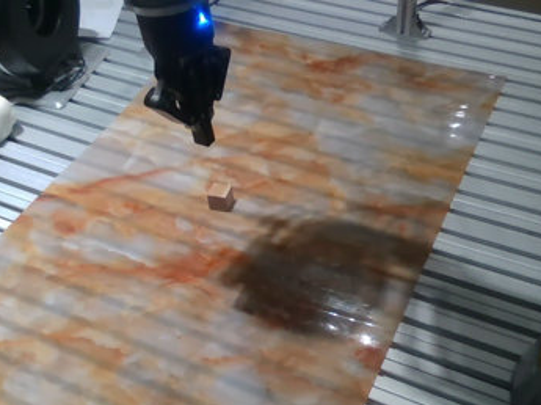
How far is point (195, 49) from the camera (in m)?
0.724
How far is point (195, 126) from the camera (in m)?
0.807
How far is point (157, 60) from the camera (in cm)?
73.3
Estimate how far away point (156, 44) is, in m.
0.720
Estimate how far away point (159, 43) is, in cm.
71.6
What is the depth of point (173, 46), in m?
0.715
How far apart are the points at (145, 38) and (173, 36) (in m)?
0.037
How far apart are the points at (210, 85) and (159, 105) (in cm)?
7.6
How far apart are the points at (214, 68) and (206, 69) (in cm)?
4.0
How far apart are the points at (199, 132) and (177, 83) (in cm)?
7.7
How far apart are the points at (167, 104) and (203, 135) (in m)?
0.084
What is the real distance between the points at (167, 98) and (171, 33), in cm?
6.6
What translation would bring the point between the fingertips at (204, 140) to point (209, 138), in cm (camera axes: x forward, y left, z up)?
-0.1, -0.6, 0.2
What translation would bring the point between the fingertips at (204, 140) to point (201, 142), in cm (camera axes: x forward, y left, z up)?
-1.6, 0.2, -0.5
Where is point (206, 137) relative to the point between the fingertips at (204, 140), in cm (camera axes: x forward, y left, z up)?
-1.8, -0.4, 0.0
